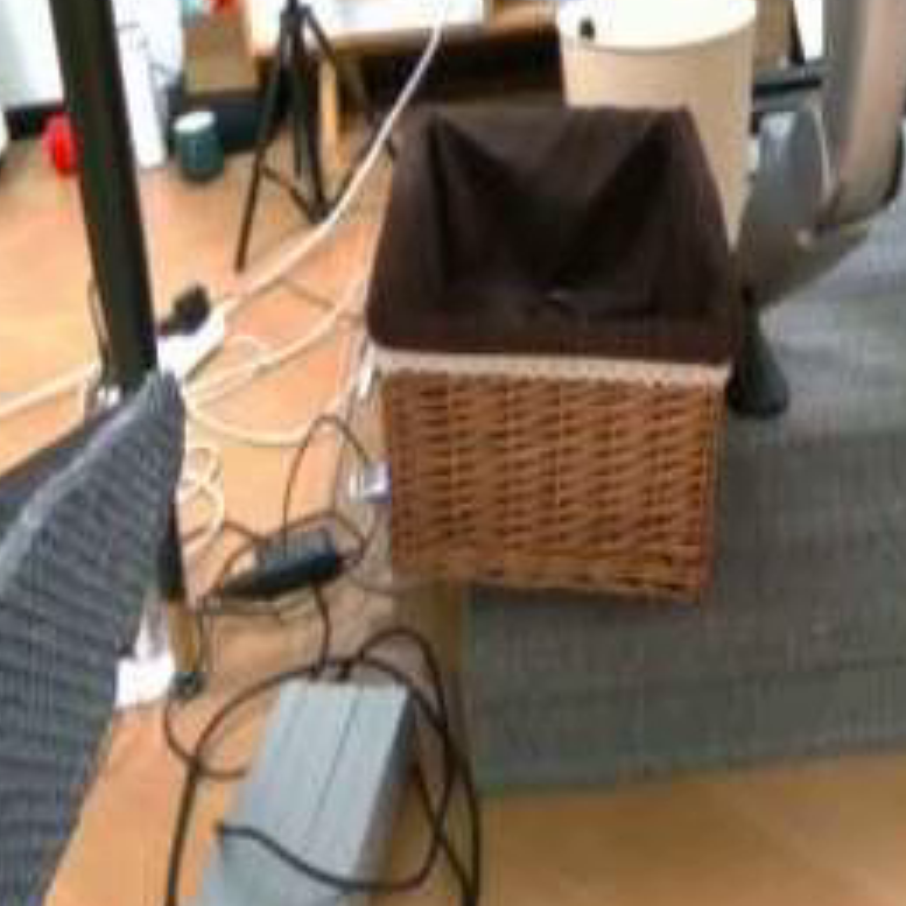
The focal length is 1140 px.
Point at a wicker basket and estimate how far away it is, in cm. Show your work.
Position in the image: (547, 470)
Edge pixels: (390, 463), (714, 483)
Span in the image = sqrt((714 - 390)^2 + (483 - 463)^2) = 325 px
Real span ≈ 29.1 cm
Distance = focal length * real span / span in the image = 1140 * 29.1 / 325 = 102.1 cm
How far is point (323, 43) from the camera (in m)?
2.305
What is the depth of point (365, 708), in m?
1.088
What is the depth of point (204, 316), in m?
1.751
